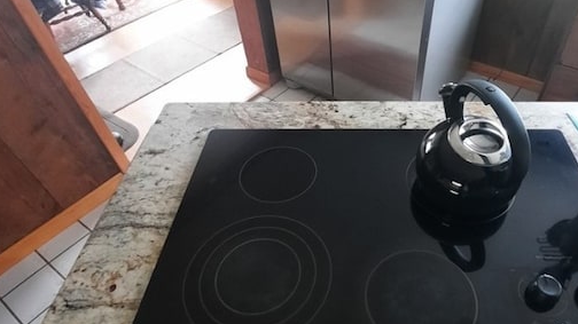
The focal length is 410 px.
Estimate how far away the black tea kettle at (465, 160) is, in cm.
65.4
